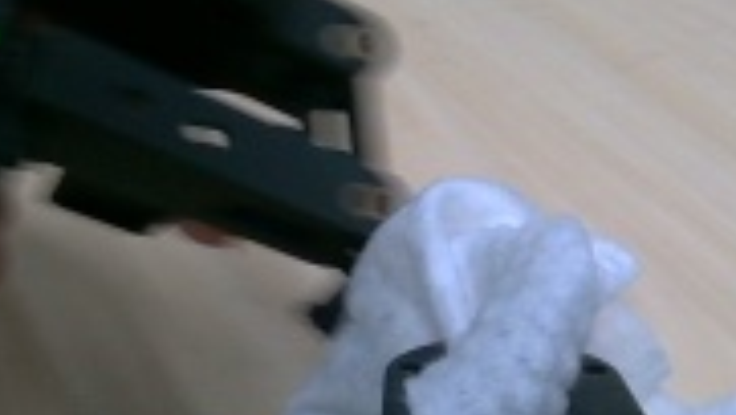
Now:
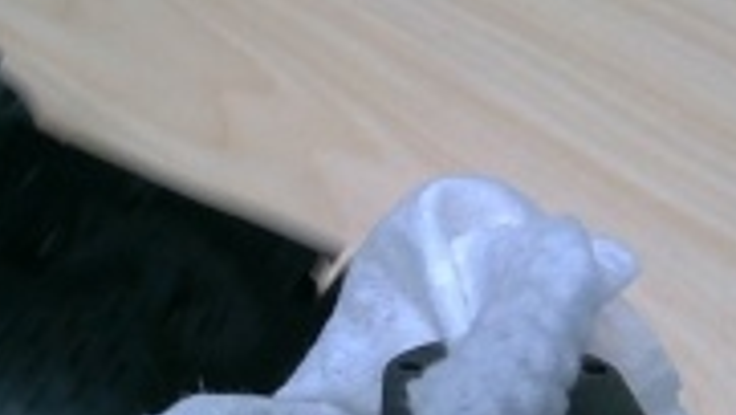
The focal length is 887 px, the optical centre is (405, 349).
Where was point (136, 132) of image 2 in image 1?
hidden
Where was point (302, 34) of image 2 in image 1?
[660, 234]
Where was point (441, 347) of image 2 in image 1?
moved
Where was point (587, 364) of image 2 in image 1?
on the gripper
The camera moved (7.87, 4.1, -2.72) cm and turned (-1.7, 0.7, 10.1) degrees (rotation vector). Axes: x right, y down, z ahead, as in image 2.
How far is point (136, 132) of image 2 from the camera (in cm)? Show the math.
In image 1: hidden, so can't triangulate
Estimated depth ≈ 21.4 cm
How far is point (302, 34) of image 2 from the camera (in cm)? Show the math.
In image 1: (660, 234)
Lens distortion: small
Without the rotation = (660, 234) rotated by (1.7, -0.7, -10.1) degrees = (623, 166)
Disparity in x = 623 − 302 = 321 px
Pixels from centre = 623 − 405 = 218 px
Depth = (focal length × move right − pixels from centre × move ahead) ÷ disparity = (887 × 7.87 − 218 × (-2.72)) ÷ 321 = (6980.69 − (-592.96)) ÷ 321 = 7573.65 ÷ 321 = 23.6 cm
